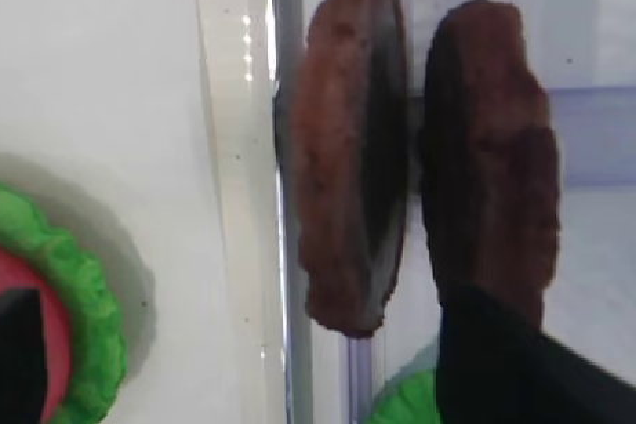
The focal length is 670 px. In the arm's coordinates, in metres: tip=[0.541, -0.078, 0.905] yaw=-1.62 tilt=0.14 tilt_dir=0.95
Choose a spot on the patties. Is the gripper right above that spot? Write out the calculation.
Patties: at (349, 174)
Spot straight below the gripper: (278, 164)
Gap right in the picture ≈ 0.020 m
Gap up in the picture ≈ 0.020 m
Picture right, in the arm's axes = (cos(yaw), sin(yaw)) = (cos(-1.62), sin(-1.62)) = (-0.049, -0.999)
Picture up, in the arm's axes = (-sin(yaw), cos(yaw)) = (0.999, -0.049)
Move = gap right * picture right + gap up * picture up = 0.020 * (-0.049, -0.999) + 0.020 * (0.999, -0.049) = (0.019, -0.021) m
New position = tip + move = (0.541, -0.078) + (0.019, -0.021) = (0.560, -0.099) m
Length of the move = sqrt(0.019^2 + (-0.021)^2) = 0.028 m
Lined up (within 0.02 m)? 0.028 >= 0.02, so no
